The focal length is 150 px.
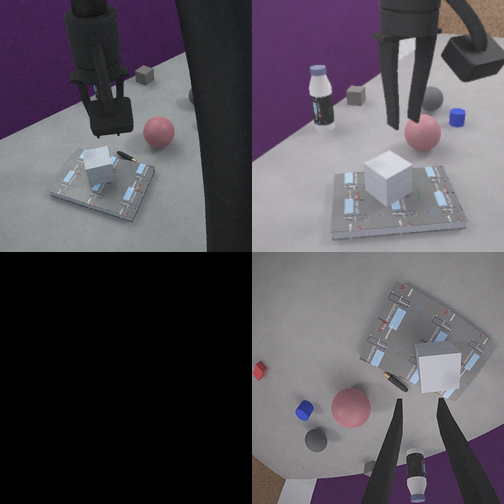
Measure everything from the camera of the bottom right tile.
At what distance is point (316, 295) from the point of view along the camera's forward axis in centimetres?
19.6

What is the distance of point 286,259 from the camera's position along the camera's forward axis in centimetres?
16.7

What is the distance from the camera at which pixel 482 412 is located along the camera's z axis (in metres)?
0.26

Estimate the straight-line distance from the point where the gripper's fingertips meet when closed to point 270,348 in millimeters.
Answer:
297

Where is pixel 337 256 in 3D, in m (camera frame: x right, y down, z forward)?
(-0.067, -0.169, 0.164)

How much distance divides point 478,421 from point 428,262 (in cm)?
32.2

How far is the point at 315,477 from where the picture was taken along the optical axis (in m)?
0.56

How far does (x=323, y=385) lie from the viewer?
0.907 ft

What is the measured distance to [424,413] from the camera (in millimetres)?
278

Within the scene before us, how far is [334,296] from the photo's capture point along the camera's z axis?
0.639ft

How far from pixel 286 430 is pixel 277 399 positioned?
12.3 centimetres

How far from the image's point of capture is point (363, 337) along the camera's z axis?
0.22 meters

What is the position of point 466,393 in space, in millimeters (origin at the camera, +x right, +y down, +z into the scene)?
(162, 30, 244)

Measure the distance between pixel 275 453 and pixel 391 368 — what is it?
651mm

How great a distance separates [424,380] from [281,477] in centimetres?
112.0

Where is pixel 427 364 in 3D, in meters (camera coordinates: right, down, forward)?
(0.055, -0.015, 0.160)

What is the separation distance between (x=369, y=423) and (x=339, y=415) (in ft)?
0.35

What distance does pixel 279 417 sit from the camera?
35.9 cm

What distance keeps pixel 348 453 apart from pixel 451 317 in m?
0.41
